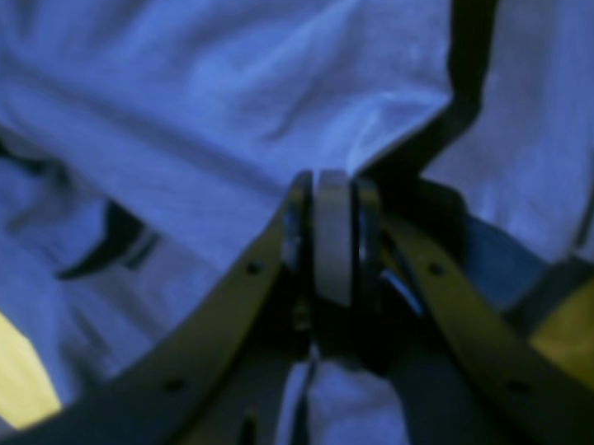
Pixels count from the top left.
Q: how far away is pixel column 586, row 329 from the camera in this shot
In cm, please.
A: 14.0 cm
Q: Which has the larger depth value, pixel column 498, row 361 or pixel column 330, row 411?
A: Pixel column 330, row 411
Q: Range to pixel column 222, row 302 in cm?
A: 7.7 cm
